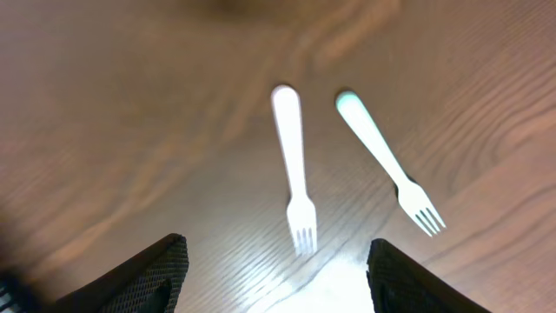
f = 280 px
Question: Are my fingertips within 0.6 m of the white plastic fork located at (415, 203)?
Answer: yes

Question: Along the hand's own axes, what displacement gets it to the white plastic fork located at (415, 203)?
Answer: 0.138 m to the right, 0.088 m down and 0.162 m forward

